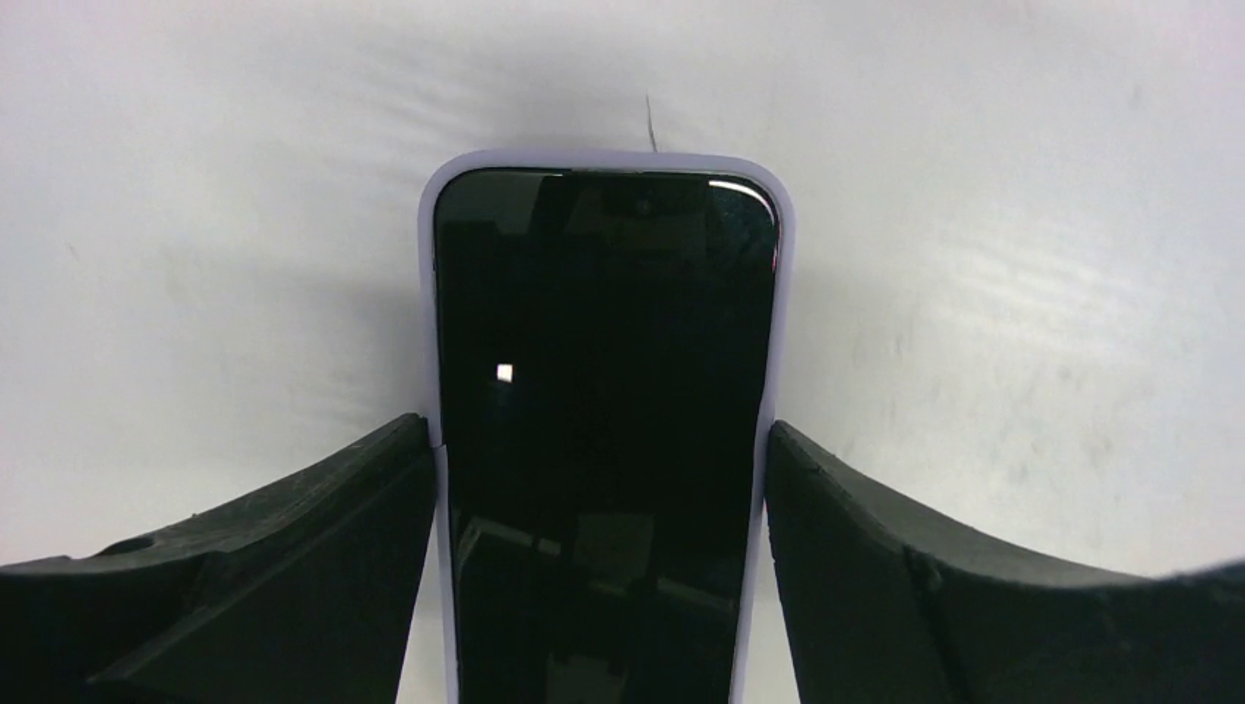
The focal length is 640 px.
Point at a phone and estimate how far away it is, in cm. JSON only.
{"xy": [607, 255], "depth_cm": 12.6}
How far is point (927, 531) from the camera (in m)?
0.081
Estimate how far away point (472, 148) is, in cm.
13.6
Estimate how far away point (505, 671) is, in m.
0.152
